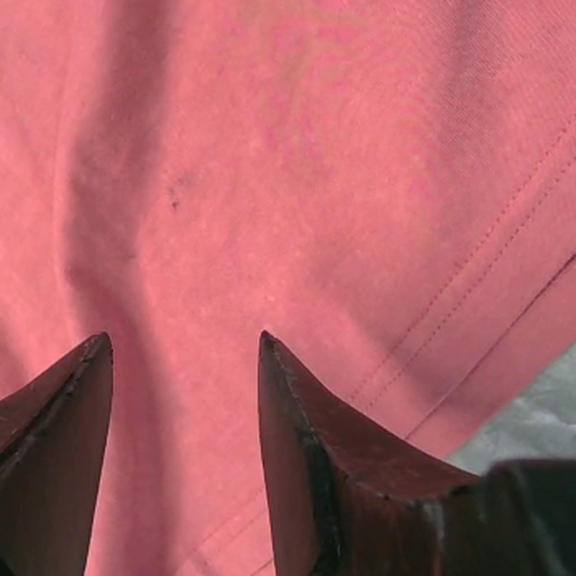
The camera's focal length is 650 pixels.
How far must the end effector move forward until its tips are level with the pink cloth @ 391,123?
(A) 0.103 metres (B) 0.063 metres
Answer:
B
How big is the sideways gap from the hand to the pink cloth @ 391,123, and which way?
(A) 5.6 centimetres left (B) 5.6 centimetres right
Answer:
B
